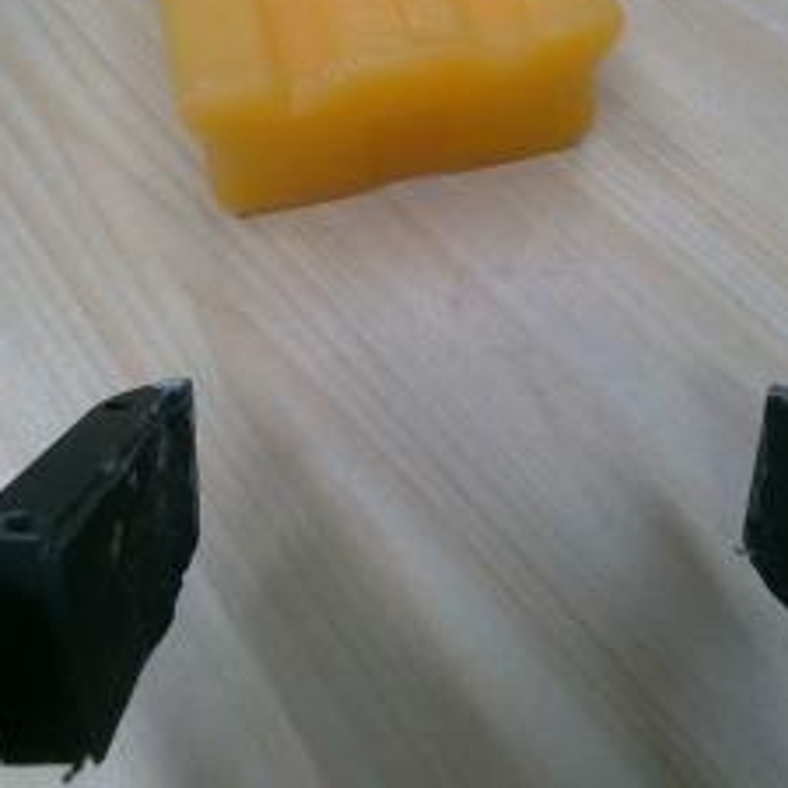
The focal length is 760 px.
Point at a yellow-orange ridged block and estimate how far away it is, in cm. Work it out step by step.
Pixel: (379, 64)
Endpoints: (176, 80), (590, 80)
Span in the image = 590 - 176 = 414 px
Physical span ≈ 6.8 cm
Depth = focal length * physical span / span in the image = 760 * 6.8 / 414 = 12.5 cm
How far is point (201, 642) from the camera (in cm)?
11.5
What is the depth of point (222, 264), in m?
0.139
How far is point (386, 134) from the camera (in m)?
0.130
